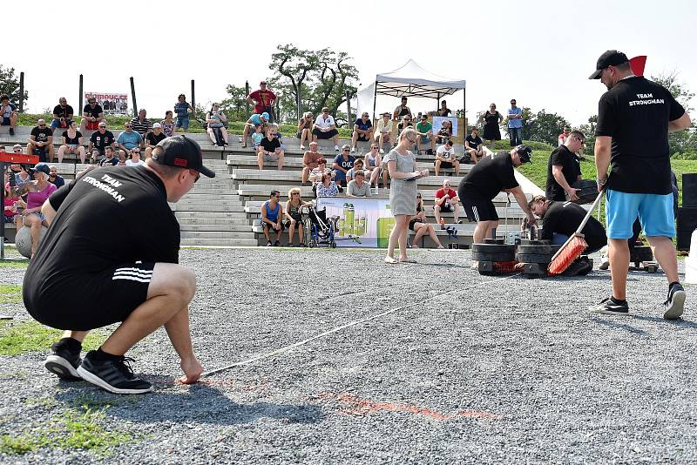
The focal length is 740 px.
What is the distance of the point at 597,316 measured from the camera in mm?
6051

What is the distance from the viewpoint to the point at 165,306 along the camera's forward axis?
364 cm

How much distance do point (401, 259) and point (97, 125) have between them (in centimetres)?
1505

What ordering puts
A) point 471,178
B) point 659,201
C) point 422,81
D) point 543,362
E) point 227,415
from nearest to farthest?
point 227,415, point 543,362, point 659,201, point 471,178, point 422,81

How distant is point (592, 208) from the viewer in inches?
260

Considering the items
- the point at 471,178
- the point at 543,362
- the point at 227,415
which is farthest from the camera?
the point at 471,178

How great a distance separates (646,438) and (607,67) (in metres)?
3.90

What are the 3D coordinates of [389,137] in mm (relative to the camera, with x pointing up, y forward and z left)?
(2955, 22875, -1282)

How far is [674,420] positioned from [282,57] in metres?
58.7

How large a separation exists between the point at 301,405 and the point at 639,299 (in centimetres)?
465

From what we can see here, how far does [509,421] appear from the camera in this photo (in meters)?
3.25

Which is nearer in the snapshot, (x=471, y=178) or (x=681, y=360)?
(x=681, y=360)

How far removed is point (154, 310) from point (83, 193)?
699 millimetres

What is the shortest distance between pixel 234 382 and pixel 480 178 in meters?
7.00

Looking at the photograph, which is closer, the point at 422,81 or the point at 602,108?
the point at 602,108

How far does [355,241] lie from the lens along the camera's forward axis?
55.5 ft

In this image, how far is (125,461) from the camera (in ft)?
8.74

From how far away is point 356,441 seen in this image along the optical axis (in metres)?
2.96

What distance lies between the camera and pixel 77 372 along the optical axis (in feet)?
12.2

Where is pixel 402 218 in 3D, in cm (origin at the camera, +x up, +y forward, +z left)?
(21, 1076, -78)

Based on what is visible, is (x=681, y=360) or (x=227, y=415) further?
(x=681, y=360)

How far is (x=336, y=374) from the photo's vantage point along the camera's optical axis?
160 inches

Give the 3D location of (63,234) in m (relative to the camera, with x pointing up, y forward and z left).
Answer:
(-0.01, 3.60, 1.39)
